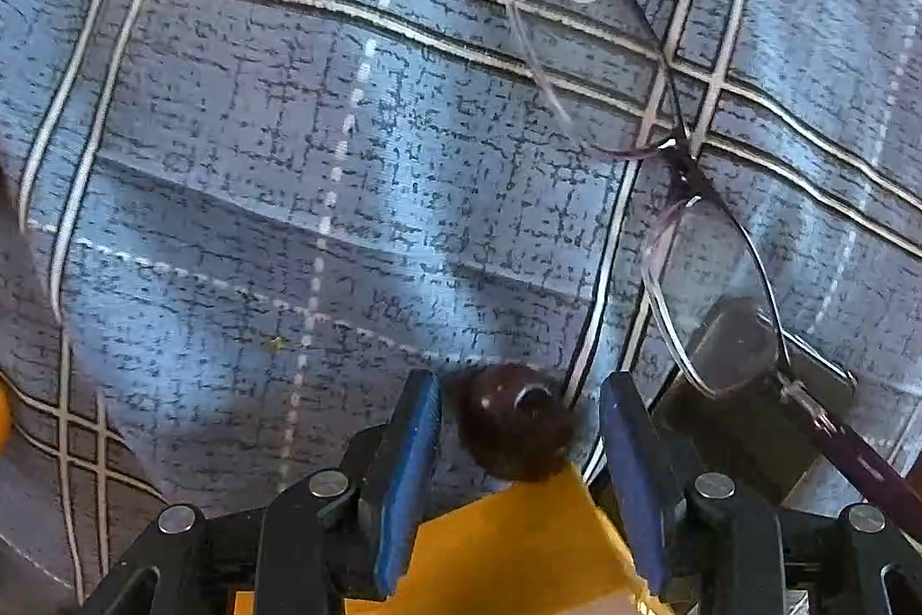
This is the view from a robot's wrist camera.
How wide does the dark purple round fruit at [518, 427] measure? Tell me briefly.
Best guess: 0.028m.
